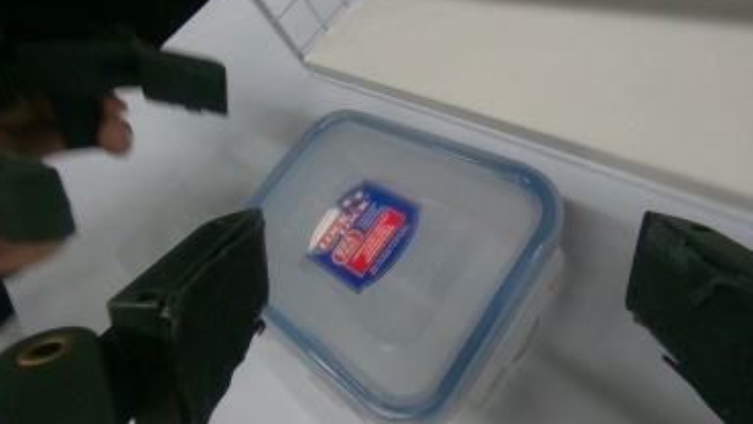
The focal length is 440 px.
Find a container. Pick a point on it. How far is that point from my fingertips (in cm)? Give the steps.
Where the fingertips would meet: pixel (438, 238), depth ≈ 11.2 cm
Container: pixel (411, 264), depth ≈ 14.3 cm
Ahead = object depth − fingertip depth = 14.3 − 11.2 = 3.1 cm
Right of the fingertips ≈ -0.6 cm
Down from the fingertips ≈ 1.0 cm
Distance = √(ahead² + right² + down²) = √(3.1² + (-0.6)² + 1.0²) = 3.3 cm
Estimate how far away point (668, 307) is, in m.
0.082
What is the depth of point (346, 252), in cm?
15.6
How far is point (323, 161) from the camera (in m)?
0.188
